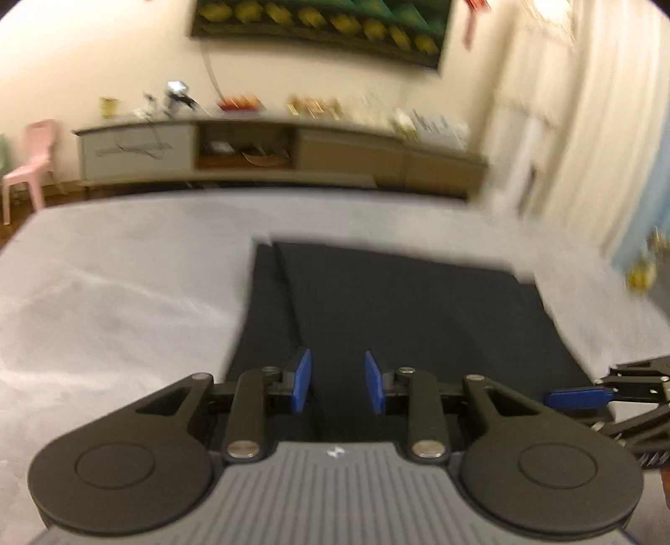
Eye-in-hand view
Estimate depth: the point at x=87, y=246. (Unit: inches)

10.2 in or so.

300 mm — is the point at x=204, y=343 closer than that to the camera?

Yes

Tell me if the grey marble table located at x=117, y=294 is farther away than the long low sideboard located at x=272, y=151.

No

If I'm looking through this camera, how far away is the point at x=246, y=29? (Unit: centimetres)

Roughly 108.6 cm.

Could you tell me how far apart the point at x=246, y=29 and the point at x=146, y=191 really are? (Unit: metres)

Best guess: 0.957 m.

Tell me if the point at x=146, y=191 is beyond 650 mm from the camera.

Yes

